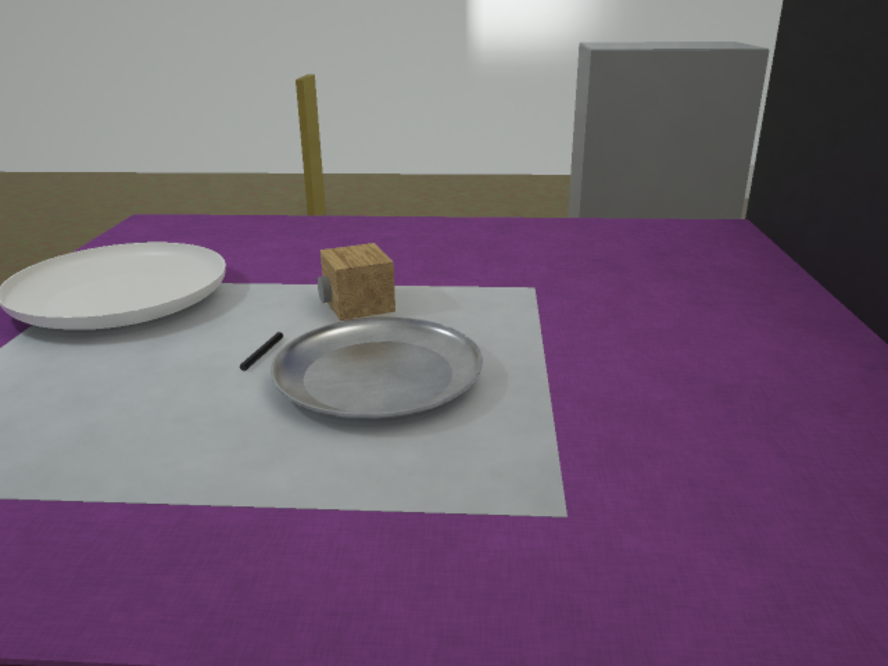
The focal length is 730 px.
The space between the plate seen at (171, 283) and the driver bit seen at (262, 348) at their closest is 11.4 cm.
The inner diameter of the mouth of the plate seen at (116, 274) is 24.3 cm.
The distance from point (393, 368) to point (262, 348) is 13.7 cm.
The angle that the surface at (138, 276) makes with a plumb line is 88 degrees.
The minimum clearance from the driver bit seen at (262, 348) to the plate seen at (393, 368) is 3.0 cm.
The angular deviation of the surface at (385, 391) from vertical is 90 degrees.
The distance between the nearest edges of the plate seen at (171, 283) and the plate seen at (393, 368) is 15.6 cm.
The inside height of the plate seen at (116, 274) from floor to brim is 2.9 cm.
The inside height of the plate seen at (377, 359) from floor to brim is 1.5 cm.
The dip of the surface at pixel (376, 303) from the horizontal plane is 90 degrees.
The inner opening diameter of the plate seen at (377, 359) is 19.2 cm.
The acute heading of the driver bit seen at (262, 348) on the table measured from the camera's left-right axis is 74 degrees.
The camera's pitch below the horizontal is 25 degrees.
